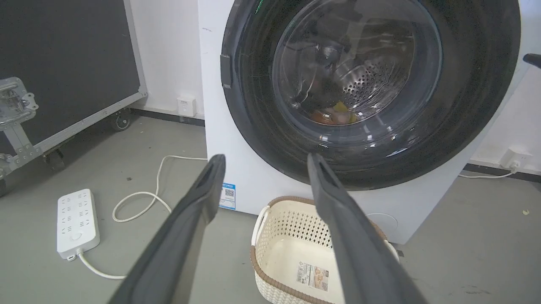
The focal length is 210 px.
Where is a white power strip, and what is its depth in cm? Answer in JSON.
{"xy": [77, 233], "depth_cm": 56.2}
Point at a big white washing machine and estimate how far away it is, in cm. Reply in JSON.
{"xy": [369, 82], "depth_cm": 42.6}
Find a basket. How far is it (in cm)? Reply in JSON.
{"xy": [292, 252], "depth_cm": 59.7}
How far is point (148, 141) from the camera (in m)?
1.04
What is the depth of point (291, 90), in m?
0.46
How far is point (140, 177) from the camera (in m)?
0.81
